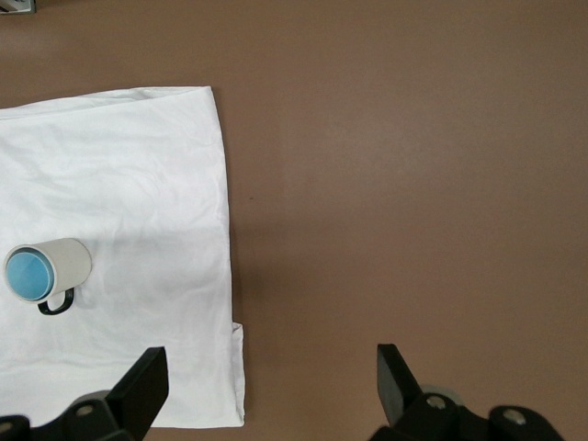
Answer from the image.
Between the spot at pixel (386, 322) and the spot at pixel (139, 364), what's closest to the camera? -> the spot at pixel (139, 364)
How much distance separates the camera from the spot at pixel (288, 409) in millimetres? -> ~649 mm
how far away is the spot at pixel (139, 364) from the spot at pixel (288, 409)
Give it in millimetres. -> ~594 mm
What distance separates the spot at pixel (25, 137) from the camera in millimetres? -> ~609 mm
